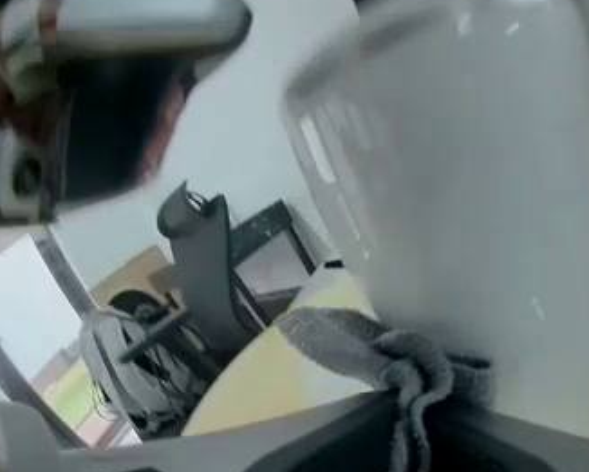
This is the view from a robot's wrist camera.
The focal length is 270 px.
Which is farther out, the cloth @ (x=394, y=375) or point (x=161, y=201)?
Point (x=161, y=201)
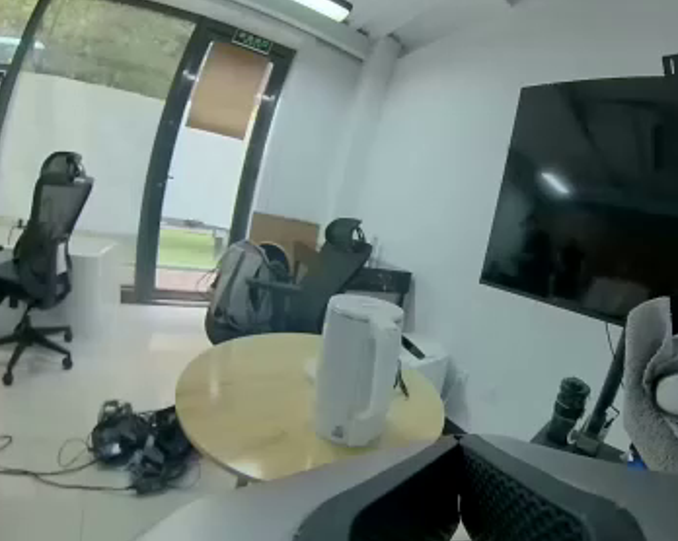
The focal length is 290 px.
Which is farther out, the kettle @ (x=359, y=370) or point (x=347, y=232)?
Point (x=347, y=232)
